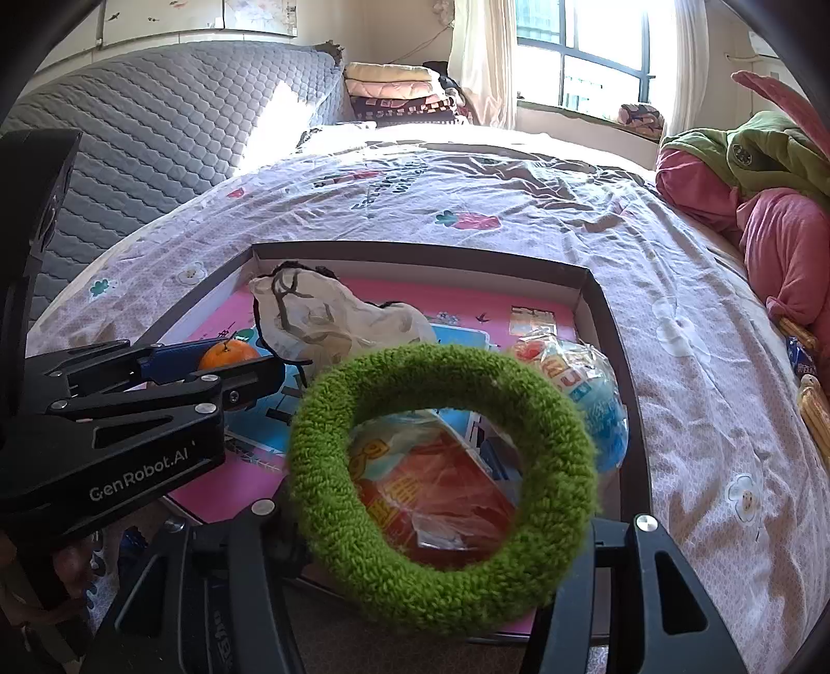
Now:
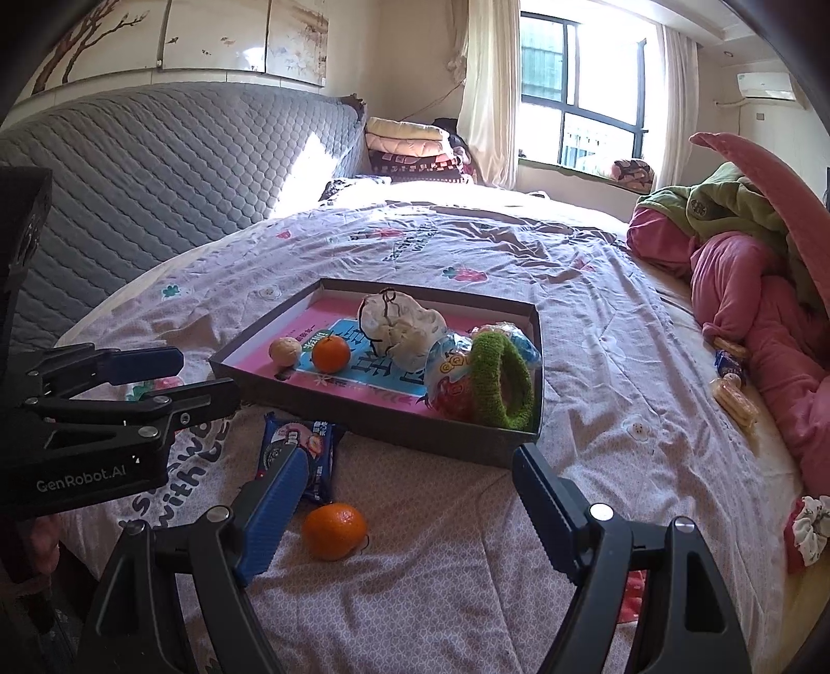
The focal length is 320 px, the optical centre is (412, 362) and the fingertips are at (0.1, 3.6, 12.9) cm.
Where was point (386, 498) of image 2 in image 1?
out of view
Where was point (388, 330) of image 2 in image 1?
[314, 348]
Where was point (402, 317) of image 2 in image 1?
[332, 323]
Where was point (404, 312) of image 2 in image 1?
[332, 315]
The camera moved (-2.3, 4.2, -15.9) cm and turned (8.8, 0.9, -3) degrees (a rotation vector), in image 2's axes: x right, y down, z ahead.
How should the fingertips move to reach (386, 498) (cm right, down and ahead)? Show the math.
Match in image 1: out of view, so can't triangulate
Estimated depth ≈ 20.0 cm
Right of the camera ≈ -1.7 cm
Down from the camera ≈ 9.1 cm
Offset = (right, down, depth) - fingertips = (-1.7, 9.1, 20.0) - (0.1, 3.6, 12.9) = (-1.8, 5.5, 7.1) cm
Is that point where the fingertips would close? no
